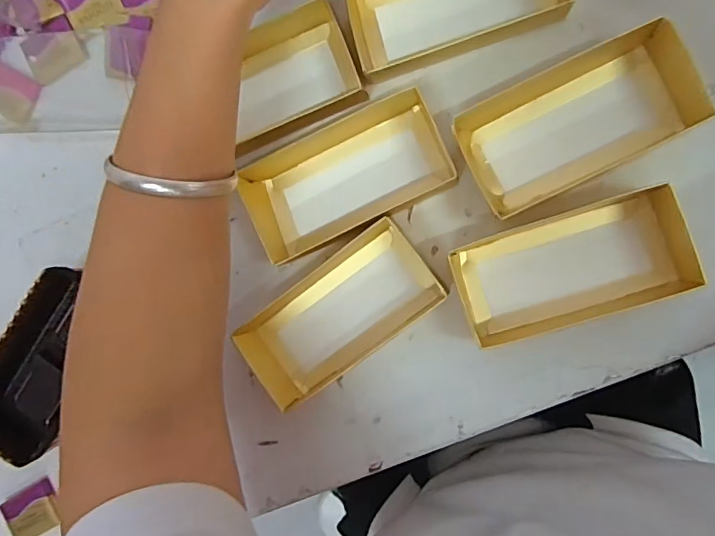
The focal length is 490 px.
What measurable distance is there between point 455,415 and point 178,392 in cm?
15.6

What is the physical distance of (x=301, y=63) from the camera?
0.29m

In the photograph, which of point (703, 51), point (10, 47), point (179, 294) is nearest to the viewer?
point (179, 294)

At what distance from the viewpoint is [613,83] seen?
0.26 metres

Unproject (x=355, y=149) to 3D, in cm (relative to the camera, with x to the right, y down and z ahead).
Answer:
(-0.1, -7.4, 30.1)

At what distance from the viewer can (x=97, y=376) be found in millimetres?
220

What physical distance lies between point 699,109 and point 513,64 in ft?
0.33

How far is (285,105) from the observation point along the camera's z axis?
295mm

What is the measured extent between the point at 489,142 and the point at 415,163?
4.6cm

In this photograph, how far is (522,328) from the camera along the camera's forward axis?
279 mm

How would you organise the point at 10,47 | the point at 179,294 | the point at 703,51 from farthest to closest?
the point at 10,47 > the point at 703,51 > the point at 179,294

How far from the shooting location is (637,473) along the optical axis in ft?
0.86

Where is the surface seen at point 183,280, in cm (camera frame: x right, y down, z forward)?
(-8.0, 0.5, 22.9)

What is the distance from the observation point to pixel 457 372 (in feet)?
0.95

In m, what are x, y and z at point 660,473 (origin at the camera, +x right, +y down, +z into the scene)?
(0.162, 0.109, 0.254)

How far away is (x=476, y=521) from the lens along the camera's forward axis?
0.28 meters

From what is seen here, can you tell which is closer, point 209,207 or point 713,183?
point 209,207

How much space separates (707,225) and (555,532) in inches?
7.23

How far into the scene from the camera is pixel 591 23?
0.26 m

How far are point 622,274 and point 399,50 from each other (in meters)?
0.18

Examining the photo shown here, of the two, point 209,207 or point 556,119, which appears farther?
point 556,119

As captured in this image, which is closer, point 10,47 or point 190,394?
point 190,394

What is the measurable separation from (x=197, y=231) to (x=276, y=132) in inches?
3.32
